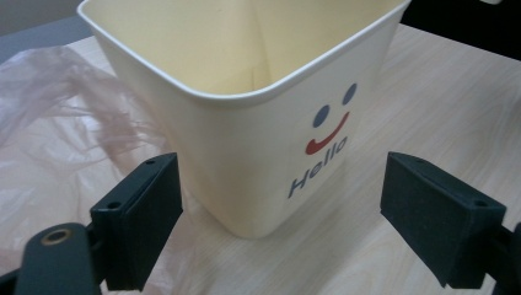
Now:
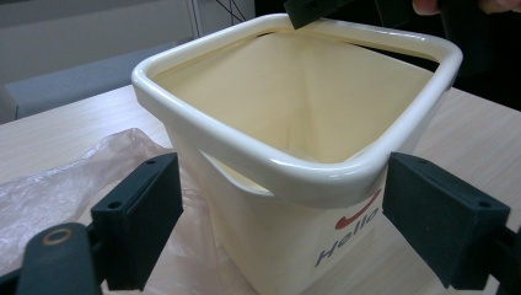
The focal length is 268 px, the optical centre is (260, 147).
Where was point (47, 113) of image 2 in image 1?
out of view
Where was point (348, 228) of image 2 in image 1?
[318, 154]
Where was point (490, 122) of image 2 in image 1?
[447, 57]
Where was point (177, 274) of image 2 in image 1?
hidden
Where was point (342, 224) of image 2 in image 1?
[312, 148]
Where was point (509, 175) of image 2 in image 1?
[464, 103]
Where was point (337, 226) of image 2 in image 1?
[307, 151]
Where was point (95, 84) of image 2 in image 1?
hidden
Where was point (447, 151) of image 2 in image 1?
[409, 87]
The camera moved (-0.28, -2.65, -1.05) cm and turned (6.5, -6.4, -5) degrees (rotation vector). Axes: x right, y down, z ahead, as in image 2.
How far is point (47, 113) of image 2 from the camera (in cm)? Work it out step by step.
Match in image 1: out of view, so can't triangulate
Depth by eye ≈ 43.5 cm
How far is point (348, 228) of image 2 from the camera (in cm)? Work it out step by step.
Match in image 1: (318, 154)
Lens distortion: small
Corrected for the turn = (318, 154) rotated by (-6.5, 6.4, 5) degrees = (349, 192)
Shift in y = 192 - 228 = -36 px
Pixels from centre = 192 - 147 = 45 px
Depth = (focal length × move down - pixels from centre × move ahead) / shift = (268 × (-2.65) - 45 × (-1.05)) / (-36) = (-710.2 - (-47.25)) / (-36) = -662.95 / (-36) = 18.4 cm
